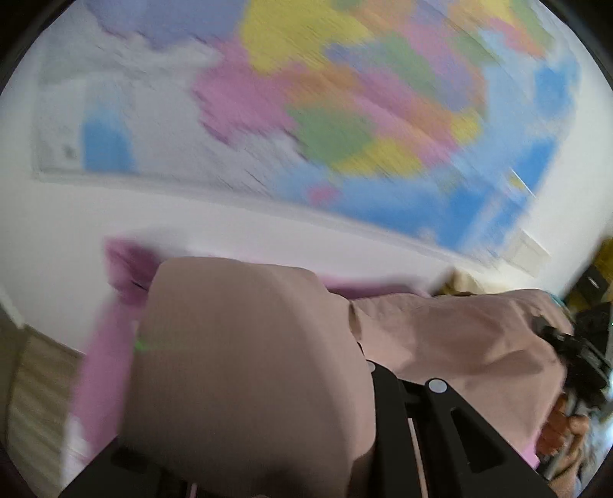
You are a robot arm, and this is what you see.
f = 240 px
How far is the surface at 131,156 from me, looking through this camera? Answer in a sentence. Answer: The range from the camera to the surface at 131,156 is 0.22m.
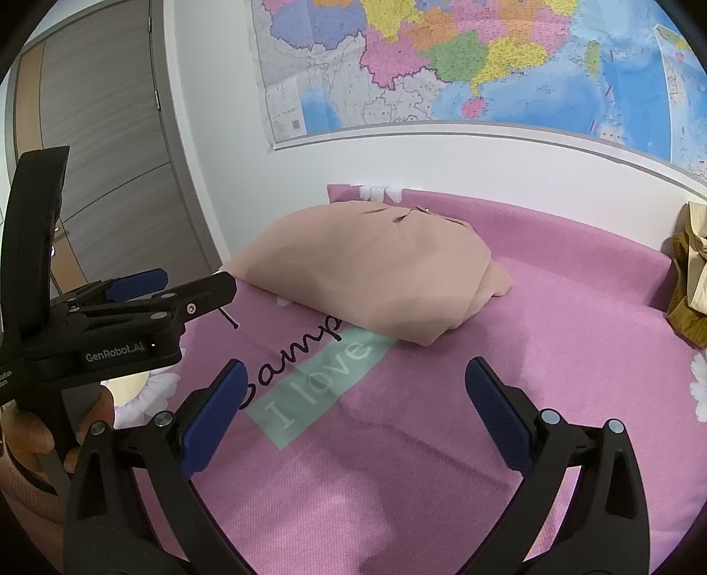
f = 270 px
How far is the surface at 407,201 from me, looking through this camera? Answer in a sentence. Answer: The range from the camera to the surface at 407,201 is 0.39m.
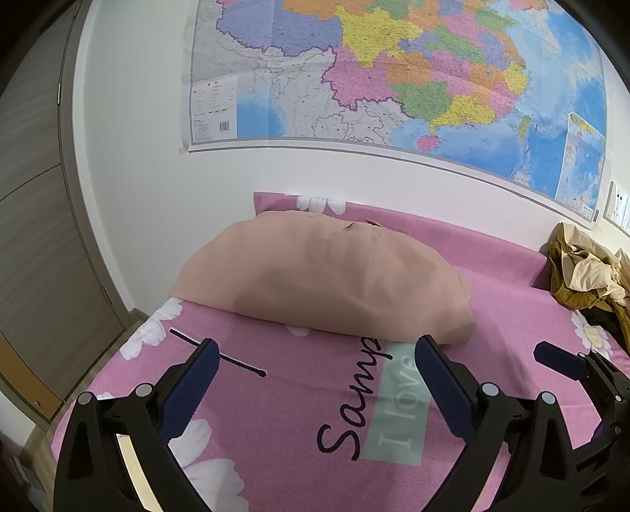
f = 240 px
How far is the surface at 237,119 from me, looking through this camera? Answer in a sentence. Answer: The range from the camera to the surface at 237,119 is 0.39m.
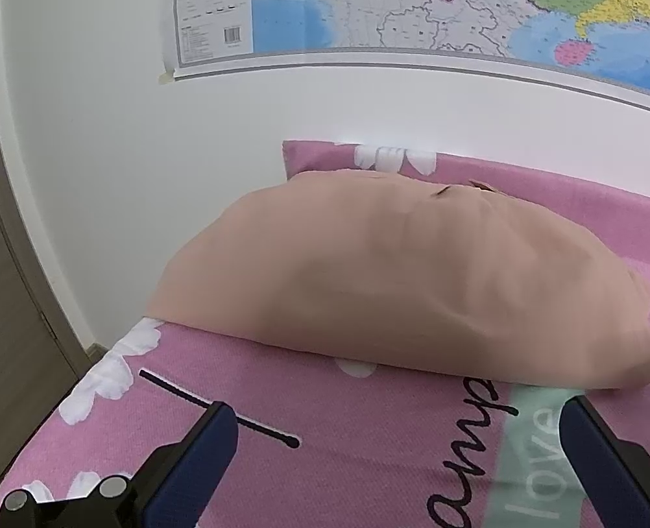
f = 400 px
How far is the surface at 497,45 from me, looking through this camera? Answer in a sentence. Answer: The range from the camera to the surface at 497,45 is 0.32m.
